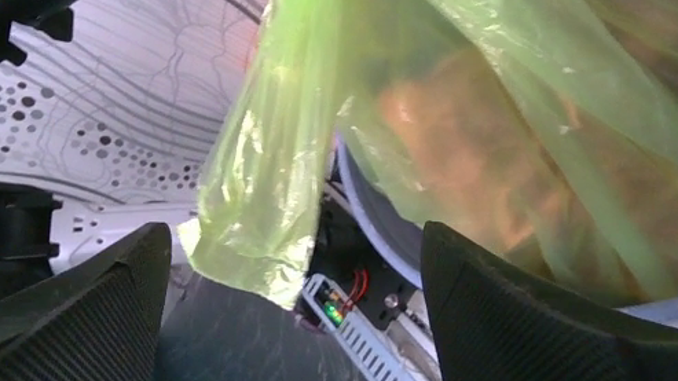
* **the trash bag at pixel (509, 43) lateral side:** right
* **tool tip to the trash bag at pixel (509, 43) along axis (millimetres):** 69
